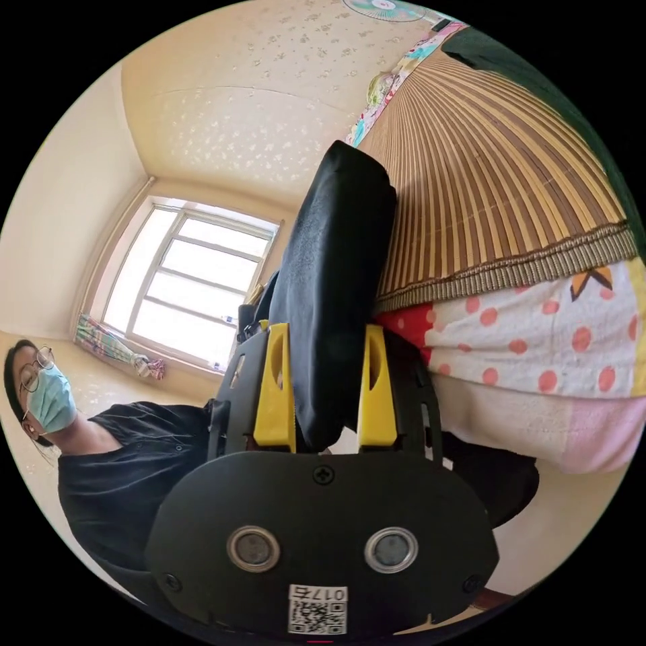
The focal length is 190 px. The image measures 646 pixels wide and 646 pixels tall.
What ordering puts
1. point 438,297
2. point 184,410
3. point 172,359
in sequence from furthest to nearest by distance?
point 172,359 > point 184,410 > point 438,297

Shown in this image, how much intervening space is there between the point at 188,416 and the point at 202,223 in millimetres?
2756

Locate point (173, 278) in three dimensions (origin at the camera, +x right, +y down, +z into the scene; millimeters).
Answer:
(-2011, -680, 2005)

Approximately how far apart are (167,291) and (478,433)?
2.925 meters

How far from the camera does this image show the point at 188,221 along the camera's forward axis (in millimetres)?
2096

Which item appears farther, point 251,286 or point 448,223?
point 251,286

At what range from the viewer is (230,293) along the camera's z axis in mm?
2223

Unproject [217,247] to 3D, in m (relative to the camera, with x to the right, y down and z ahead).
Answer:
(-1.452, -1.114, 2.200)

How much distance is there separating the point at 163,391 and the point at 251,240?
222.0 centimetres

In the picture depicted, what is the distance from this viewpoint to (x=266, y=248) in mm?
2391

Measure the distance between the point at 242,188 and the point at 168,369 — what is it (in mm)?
2454

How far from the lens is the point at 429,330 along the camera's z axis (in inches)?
4.53

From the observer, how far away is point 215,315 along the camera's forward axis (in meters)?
2.142

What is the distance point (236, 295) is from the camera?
2243 mm

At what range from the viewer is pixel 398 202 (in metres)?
0.193

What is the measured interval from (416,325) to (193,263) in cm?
282.6

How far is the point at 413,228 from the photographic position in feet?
0.496

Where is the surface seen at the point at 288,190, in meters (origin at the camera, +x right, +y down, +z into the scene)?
(-0.433, -1.706, 1.947)

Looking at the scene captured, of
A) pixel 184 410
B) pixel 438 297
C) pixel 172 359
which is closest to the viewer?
pixel 438 297

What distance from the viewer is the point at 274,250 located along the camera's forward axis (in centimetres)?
220.1

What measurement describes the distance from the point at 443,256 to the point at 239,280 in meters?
2.521

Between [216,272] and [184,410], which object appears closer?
[184,410]
